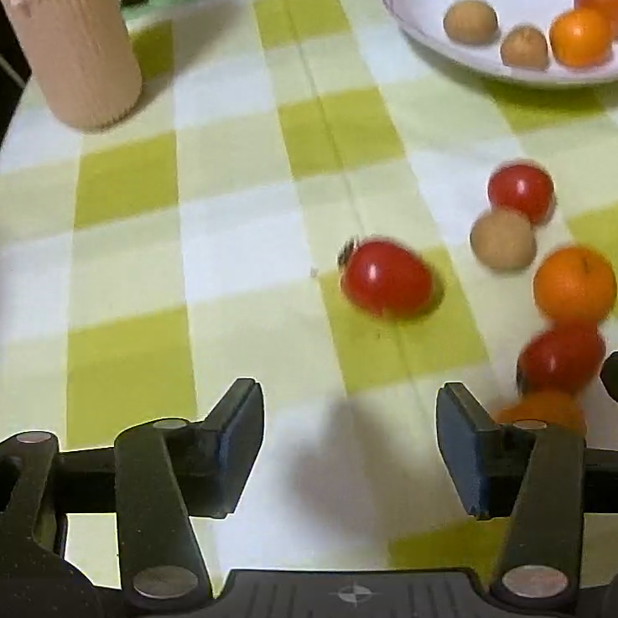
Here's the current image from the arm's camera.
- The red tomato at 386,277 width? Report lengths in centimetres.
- Approximately 3.5cm.
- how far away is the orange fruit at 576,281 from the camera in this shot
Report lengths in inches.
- Approximately 8.7in.
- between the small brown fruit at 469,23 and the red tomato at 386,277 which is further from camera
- The small brown fruit.
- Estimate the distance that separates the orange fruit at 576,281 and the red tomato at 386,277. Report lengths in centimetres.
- Approximately 7.0cm.
